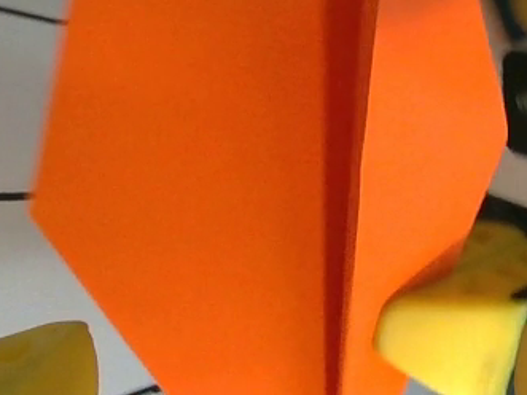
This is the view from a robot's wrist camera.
Teleop check — nudging the hand 5.4 centimeters forward, would it still be short of the thin bright orange paper sheet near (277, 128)?
a) Yes
b) No
a) Yes
What lateral correction lines the TCP up with the thin bright orange paper sheet?
left 0.6 centimeters
